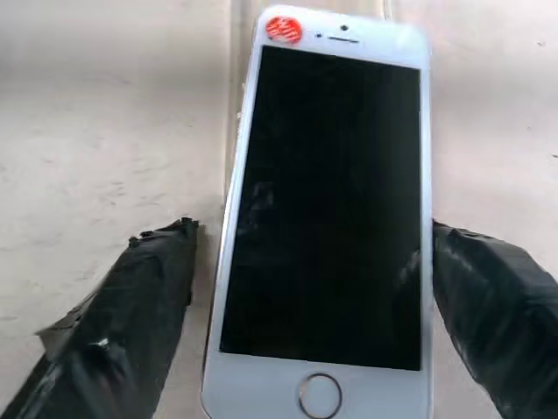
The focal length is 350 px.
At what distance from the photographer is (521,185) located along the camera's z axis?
4.52 inches

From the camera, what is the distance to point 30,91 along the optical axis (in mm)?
108

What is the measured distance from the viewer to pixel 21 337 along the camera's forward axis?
0.296ft

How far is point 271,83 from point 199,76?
30 millimetres

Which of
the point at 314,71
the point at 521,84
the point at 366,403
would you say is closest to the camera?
the point at 366,403

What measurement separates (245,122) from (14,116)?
0.07m

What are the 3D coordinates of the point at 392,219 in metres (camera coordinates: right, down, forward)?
(0.030, 0.003, 0.092)

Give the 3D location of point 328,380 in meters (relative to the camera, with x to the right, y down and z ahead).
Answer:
(0.011, 0.040, 0.080)

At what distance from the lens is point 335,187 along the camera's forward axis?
3.68 inches

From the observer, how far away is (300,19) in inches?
4.10

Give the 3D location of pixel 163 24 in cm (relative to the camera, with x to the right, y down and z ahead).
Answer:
(-4.0, -6.4, 11.8)

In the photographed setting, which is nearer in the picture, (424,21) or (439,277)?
(439,277)

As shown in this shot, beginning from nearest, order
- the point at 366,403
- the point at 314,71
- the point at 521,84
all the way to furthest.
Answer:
the point at 366,403, the point at 314,71, the point at 521,84

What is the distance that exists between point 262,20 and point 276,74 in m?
0.02

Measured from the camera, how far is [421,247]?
3.57 inches

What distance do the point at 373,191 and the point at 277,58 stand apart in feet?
0.16

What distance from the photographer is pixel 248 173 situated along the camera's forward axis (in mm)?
92

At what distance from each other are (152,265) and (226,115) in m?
0.06

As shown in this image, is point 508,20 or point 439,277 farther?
point 508,20

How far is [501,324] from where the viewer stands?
0.214ft

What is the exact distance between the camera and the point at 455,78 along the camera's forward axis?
0.12 meters

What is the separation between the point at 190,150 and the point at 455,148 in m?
0.09
